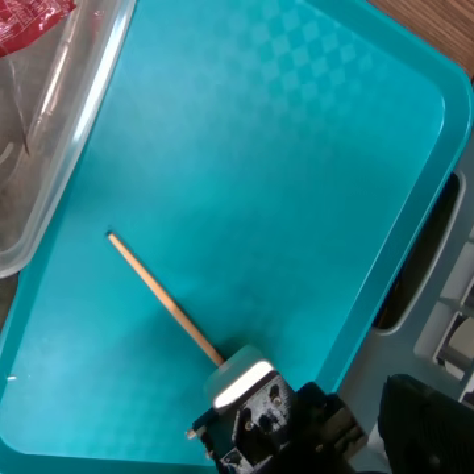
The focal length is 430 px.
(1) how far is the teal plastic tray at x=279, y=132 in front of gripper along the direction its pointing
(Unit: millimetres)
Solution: 246 millimetres
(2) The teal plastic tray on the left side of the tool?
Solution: Nope
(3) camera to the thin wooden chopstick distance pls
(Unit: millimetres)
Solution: 327 millimetres
